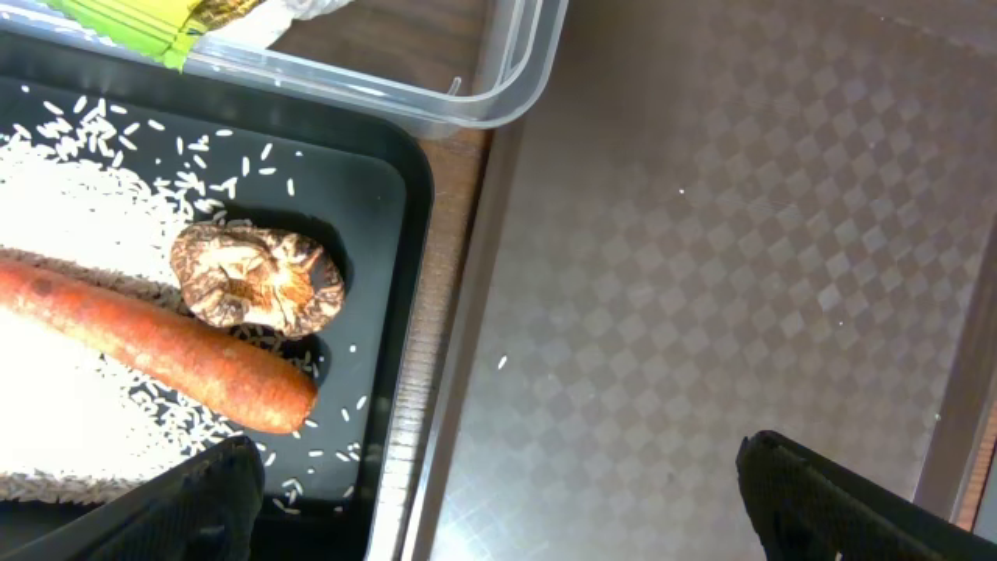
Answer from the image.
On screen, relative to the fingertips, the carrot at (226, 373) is higher.
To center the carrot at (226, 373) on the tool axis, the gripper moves 0.103 metres left and 0.042 metres down.
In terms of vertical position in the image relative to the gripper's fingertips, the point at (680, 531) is further down.
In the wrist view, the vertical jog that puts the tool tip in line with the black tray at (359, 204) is 0.006 metres up.
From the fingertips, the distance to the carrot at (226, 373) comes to 0.140 metres.
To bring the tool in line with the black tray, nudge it left.
